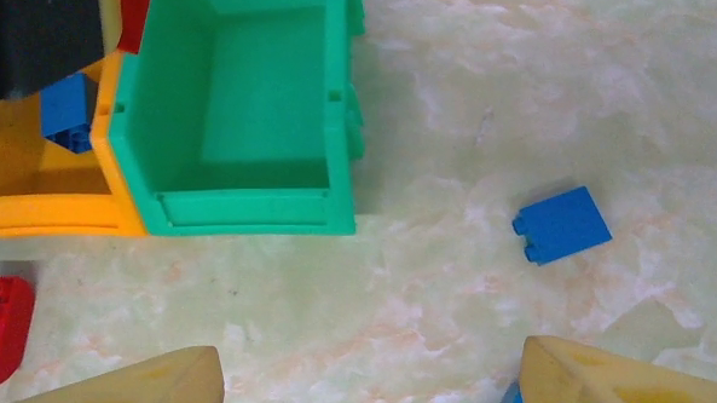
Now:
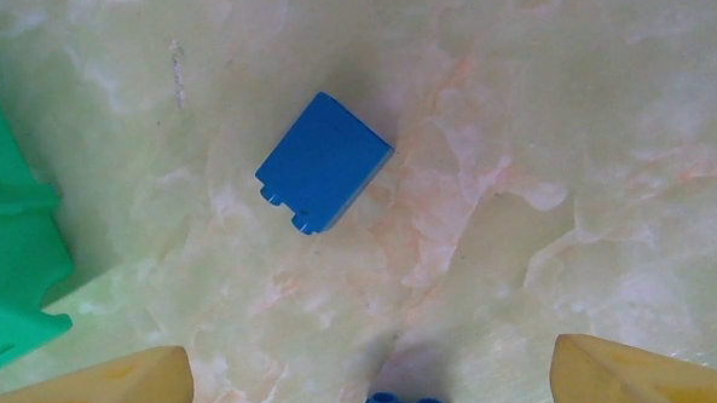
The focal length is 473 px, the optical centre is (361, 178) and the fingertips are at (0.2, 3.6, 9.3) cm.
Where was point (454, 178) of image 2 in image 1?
[633, 278]
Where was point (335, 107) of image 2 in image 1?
[589, 198]
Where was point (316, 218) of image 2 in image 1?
[543, 254]
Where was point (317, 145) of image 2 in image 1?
[568, 213]
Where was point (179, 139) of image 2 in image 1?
[463, 163]
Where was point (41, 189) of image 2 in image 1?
[359, 140]
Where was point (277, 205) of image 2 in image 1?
[519, 234]
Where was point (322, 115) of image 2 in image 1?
[581, 199]
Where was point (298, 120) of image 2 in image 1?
[565, 193]
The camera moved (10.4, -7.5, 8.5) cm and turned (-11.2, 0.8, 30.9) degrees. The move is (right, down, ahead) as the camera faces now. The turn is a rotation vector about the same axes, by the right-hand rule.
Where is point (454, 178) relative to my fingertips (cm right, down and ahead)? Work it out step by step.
Same point in image 1: (633, 278)
Lens distortion: small
Corrected for the turn = (633, 278) rotated by (11.2, -0.8, -30.9) degrees = (615, 37)
Shift in x = 615 - 454 = 161 px
Pixels from centre = 615 - 361 = 254 px
Depth = (focal length · move right - pixels from centre · move ahead) / shift = (473 · 10.4 - 254 · 8.5) / 161 = (4919.2 - 2159) / 161 = 2760.2 / 161 = 17.1 cm
Right of the camera = (x - centre x) · depth / focal length = (454 - 361) · 17.1 / 473 = 3.4 cm
Down from the camera = (y - centre y) · depth / focal length = (178 - 178) · 17.1 / 473 = 0.0 cm
From the fingertips = (right, down, depth) - fingertips = (3.4, 0.0, 17.1) - (0.2, 3.6, 9.3) = (3.2, -3.6, 7.8) cm
Would the fingertips close on that exact spot? no
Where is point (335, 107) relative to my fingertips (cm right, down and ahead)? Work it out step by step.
Same point in image 1: (589, 198)
Lens distortion: small
Corrected for the turn = (589, 198) rotated by (11.2, -0.8, -30.9) degrees = (542, -13)
Shift in x = 542 - 335 = 207 px
Pixels from centre = 542 - 361 = 181 px
Depth = (focal length · move right - pixels from centre · move ahead) / shift = (473 · 10.4 - 181 · 8.5) / 207 = (4919.2 - 1538.5) / 207 = 3380.7 / 207 = 16.3 cm
Right of the camera = (x - centre x) · depth / focal length = (335 - 361) · 16.3 / 473 = -0.9 cm
Down from the camera = (y - centre y) · depth / focal length = (107 - 178) · 16.3 / 473 = -2.4 cm
From the fingertips = (right, down, depth) - fingertips = (-0.9, -2.4, 16.3) - (0.2, 3.6, 9.3) = (-1.1, -6.0, 7.0) cm
Would the fingertips close on that exact spot? no
